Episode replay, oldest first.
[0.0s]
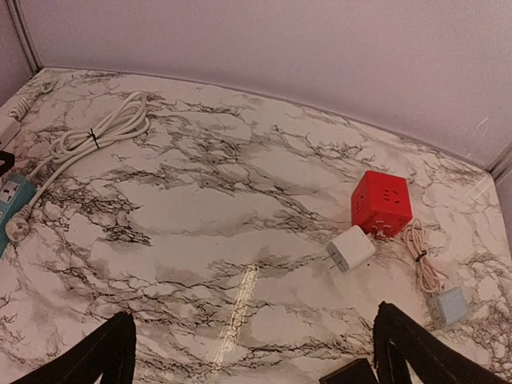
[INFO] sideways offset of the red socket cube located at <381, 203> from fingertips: Right 15.1 cm.
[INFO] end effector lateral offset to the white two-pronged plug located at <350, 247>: Right 11.4 cm.
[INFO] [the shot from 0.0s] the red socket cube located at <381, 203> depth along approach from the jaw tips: 19.2 cm.
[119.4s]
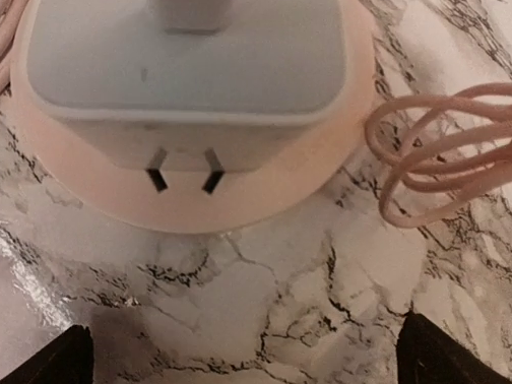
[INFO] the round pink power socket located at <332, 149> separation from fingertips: 6.2 cm.
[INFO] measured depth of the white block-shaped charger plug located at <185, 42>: 3.9 cm.
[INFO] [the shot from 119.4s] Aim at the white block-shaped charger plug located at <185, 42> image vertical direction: Up.
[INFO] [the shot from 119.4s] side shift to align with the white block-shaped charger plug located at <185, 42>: Left 0.7 cm.
